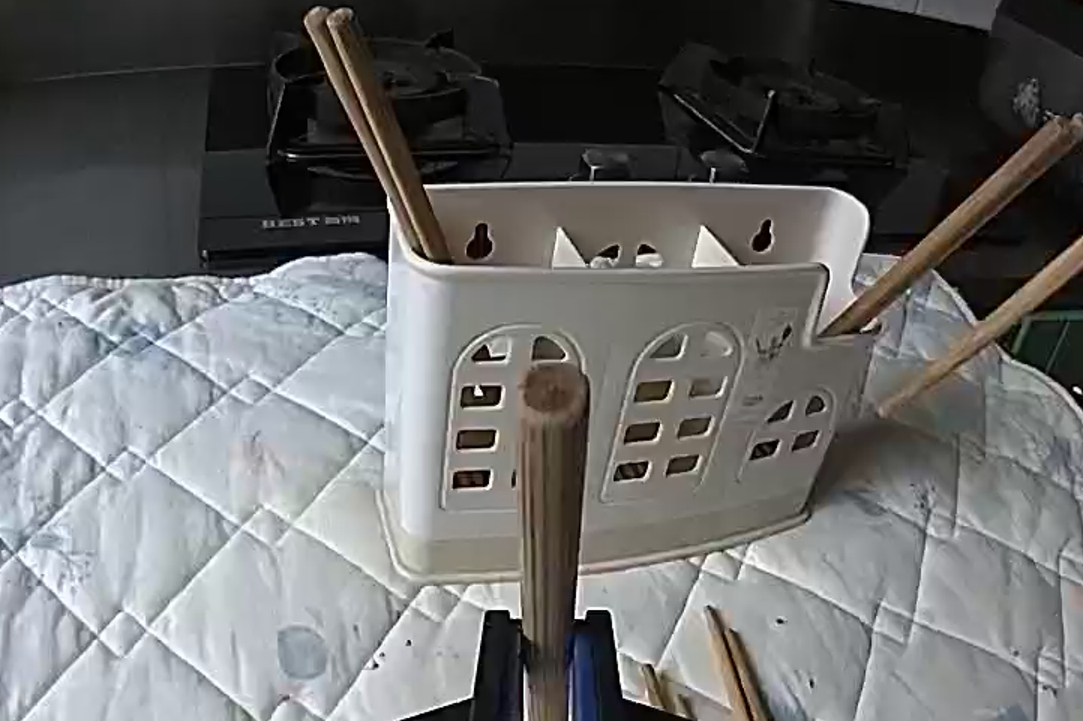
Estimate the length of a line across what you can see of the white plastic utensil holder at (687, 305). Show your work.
Actual size ≈ 15.7 cm
Opposite edges: (630, 182), (630, 564)
Size in the image = 564 − 182 = 382 px
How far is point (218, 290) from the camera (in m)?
0.520
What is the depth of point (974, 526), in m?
0.437
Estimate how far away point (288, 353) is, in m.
0.476
